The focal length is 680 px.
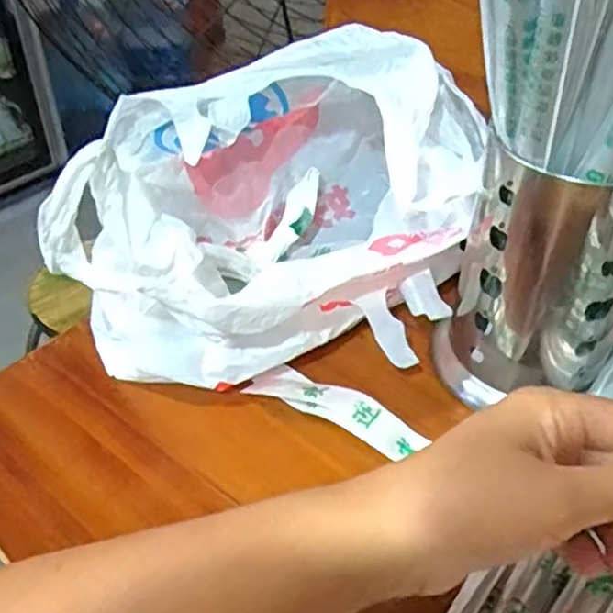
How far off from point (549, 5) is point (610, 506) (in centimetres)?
19.1

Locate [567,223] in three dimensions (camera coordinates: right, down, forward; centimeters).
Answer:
(13.6, -4.3, 34.9)

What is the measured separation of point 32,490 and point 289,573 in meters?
0.19

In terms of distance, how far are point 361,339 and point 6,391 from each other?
0.22 m

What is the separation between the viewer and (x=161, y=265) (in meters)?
0.37

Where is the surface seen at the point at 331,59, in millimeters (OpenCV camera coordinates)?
(16, -155, 421)

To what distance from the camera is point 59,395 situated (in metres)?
0.42

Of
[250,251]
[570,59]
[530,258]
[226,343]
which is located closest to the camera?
[570,59]

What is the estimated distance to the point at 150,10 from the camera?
2185mm

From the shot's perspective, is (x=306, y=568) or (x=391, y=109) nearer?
(x=306, y=568)

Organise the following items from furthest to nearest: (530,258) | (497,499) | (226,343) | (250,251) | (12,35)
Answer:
(12,35) → (250,251) → (226,343) → (530,258) → (497,499)

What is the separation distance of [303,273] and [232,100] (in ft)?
0.40

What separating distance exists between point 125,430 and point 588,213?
287 mm

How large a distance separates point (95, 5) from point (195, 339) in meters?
1.93

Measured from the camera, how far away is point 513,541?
0.822ft

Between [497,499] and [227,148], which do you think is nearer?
[497,499]

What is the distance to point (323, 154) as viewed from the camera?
1.687ft

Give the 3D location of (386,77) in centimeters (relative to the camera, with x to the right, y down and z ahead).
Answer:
(5.0, -14.2, 41.5)

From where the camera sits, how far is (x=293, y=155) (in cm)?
50.8

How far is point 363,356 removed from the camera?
1.487 ft

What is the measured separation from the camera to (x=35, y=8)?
1.71 m

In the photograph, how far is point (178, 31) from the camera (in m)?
2.35

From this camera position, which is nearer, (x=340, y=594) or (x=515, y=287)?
(x=340, y=594)
